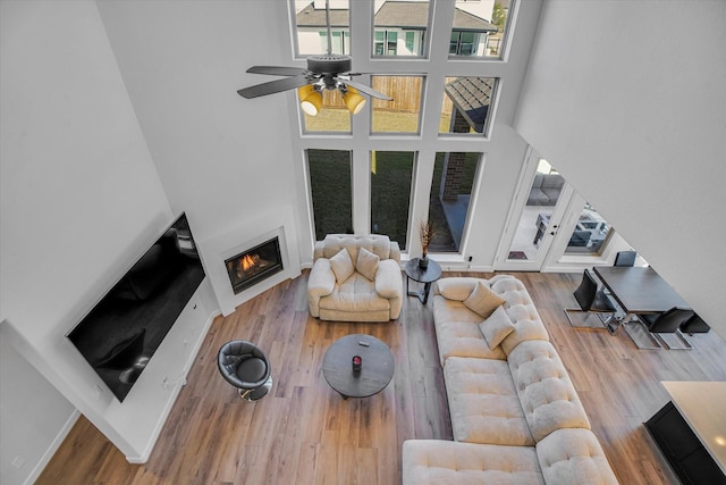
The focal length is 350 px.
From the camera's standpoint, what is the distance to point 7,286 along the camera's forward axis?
2.39m

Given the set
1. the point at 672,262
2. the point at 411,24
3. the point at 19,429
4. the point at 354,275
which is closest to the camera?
the point at 672,262

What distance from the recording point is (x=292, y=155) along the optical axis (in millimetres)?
5035

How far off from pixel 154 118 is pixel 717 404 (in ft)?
20.6

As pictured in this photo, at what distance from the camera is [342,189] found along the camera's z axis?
586 centimetres

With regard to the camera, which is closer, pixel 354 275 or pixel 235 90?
pixel 235 90

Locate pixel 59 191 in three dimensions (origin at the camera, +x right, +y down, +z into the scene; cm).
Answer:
(-237, -40, 274)

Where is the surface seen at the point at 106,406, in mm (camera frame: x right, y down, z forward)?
(-2354, 1497, 3223)

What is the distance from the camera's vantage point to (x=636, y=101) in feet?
8.82

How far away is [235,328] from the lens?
511cm

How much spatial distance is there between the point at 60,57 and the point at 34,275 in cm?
170

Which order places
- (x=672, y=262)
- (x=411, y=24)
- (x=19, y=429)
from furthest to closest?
(x=411, y=24)
(x=19, y=429)
(x=672, y=262)

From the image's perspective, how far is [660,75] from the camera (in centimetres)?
249

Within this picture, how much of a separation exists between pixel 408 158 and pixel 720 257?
421cm

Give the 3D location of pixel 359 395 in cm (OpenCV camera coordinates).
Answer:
(-4, 168, 385)

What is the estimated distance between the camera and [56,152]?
2.71m

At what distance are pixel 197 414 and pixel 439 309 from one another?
3229mm

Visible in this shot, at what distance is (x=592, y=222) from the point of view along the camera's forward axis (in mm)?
5816

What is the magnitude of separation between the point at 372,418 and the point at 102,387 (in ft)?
8.93

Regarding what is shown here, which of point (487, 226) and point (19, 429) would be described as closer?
point (19, 429)

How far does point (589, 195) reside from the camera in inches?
128

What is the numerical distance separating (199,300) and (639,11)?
17.9ft
